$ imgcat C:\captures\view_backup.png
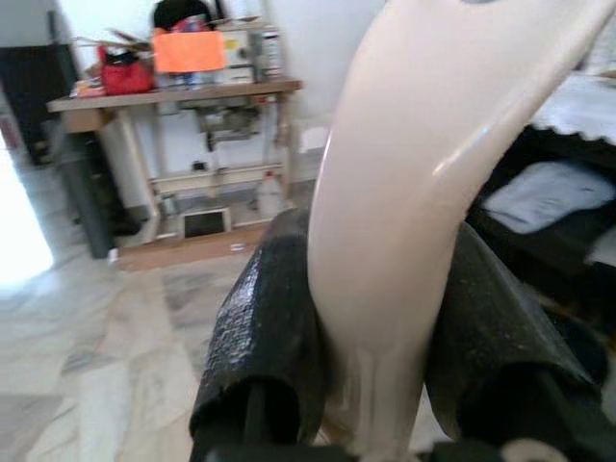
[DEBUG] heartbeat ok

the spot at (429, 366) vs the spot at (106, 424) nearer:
the spot at (429, 366)
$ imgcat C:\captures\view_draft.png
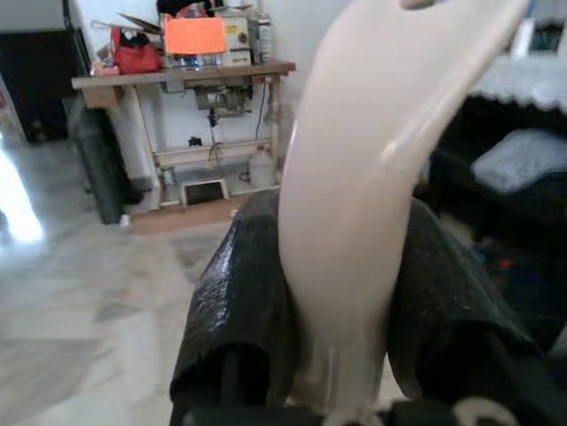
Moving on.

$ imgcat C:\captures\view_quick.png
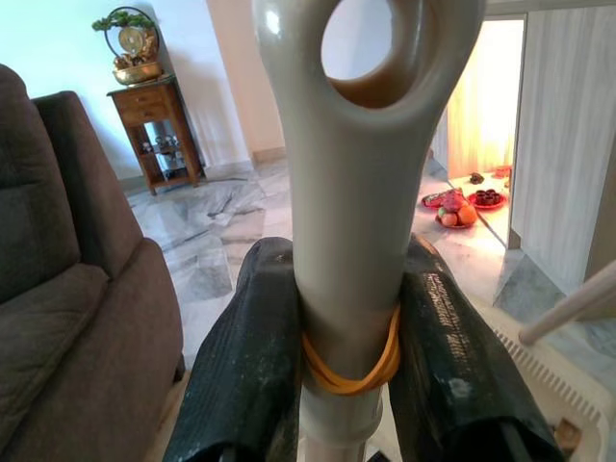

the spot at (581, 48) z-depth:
91.1cm
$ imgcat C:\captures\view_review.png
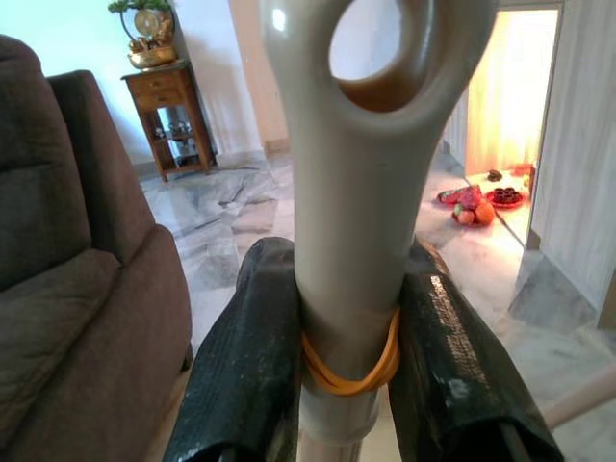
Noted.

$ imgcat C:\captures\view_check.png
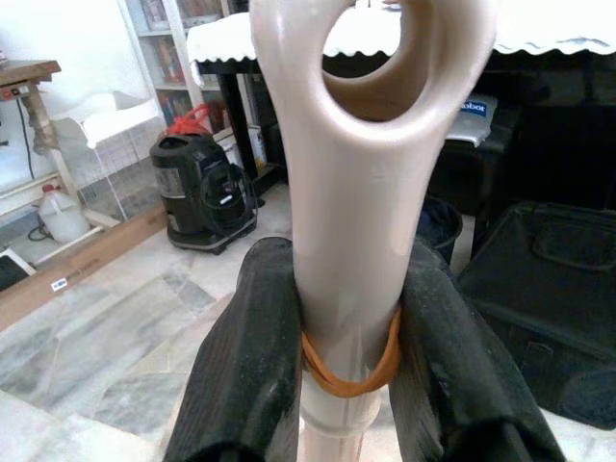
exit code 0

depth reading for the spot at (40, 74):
130.5cm
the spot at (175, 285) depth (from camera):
134.6cm
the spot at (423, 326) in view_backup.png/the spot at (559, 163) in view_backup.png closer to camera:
the spot at (423, 326) in view_backup.png
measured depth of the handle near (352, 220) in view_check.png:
6.1cm
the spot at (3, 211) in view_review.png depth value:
77.8cm
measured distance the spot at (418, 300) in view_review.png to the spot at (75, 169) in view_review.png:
90.2cm
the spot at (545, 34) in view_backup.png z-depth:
7.7cm
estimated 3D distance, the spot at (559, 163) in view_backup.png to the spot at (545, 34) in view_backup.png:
100.3cm
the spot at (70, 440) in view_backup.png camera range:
94.4cm
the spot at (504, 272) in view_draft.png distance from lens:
87.9cm
